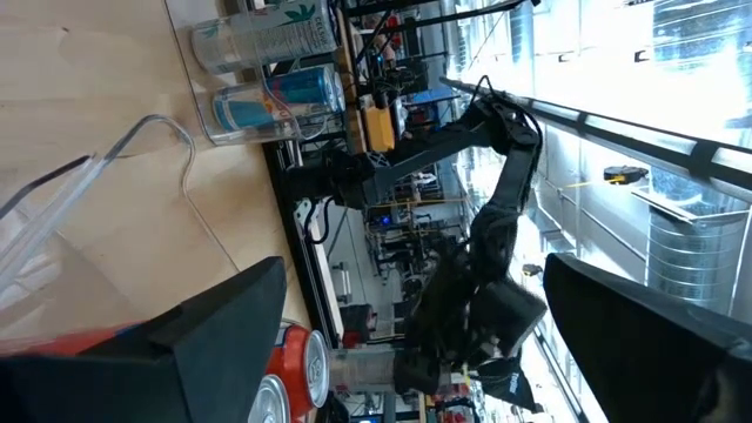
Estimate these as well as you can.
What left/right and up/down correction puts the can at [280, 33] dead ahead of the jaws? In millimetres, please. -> Left: 100 mm; up: 87 mm
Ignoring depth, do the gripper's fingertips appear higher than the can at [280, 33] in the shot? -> No
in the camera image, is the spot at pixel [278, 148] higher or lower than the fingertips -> Higher
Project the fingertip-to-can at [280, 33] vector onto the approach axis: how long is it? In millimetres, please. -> 298 mm
